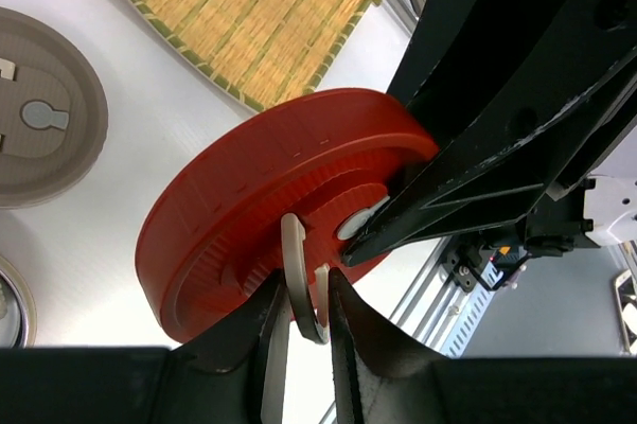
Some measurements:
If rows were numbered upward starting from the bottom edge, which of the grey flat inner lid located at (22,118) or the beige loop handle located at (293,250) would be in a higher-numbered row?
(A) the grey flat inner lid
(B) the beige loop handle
(A) the grey flat inner lid
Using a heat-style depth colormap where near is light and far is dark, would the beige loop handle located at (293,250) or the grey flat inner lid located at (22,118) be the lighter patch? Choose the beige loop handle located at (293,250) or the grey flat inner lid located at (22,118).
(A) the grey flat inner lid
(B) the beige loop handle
(B) the beige loop handle
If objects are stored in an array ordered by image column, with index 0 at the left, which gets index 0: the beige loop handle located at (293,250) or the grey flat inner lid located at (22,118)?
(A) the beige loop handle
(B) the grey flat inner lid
(B) the grey flat inner lid
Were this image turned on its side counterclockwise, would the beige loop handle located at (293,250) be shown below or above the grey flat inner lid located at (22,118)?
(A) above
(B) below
(A) above
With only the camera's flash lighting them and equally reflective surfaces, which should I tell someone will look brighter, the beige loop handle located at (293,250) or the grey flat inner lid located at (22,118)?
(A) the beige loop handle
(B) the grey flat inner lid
(A) the beige loop handle
